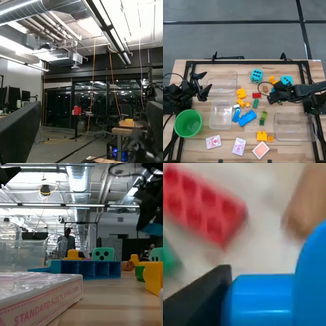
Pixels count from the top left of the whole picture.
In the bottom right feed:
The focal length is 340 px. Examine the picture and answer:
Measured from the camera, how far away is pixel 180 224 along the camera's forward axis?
0.25 meters

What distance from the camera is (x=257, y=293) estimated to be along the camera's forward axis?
0.294 feet

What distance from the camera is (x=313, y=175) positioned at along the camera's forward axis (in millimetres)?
214

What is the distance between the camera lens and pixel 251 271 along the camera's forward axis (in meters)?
0.23

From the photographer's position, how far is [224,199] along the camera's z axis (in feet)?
0.74

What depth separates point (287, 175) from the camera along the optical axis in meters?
0.25

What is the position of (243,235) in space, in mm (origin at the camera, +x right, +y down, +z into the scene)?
(0, -7, 241)

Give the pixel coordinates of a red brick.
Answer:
(194, 203)

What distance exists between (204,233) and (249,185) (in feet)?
0.18

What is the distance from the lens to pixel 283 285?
90 millimetres

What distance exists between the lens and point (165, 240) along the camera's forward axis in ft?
0.81

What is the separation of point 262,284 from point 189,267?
0.15 metres

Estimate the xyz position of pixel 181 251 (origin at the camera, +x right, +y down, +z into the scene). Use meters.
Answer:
(-0.043, 0.004, 0.244)

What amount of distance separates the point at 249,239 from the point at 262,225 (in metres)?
0.01
